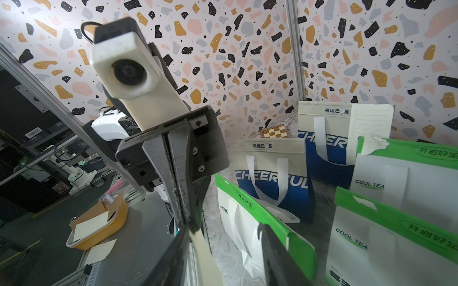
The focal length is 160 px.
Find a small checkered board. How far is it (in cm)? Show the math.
Location: (275, 131)
Opposite edges: (260, 131), (286, 130)
Span in the image = √((286 − 260)² + (131 − 130)²) = 26 px
Actual span ≈ 12.6 cm
Depth = focal length × actual span / span in the image = 160 × 12.6 / 26 = 77.5 cm
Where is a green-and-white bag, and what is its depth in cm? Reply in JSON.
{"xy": [242, 211], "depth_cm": 32.5}
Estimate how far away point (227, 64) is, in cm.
74.7
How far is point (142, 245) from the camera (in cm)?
63.3
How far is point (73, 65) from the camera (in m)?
0.58
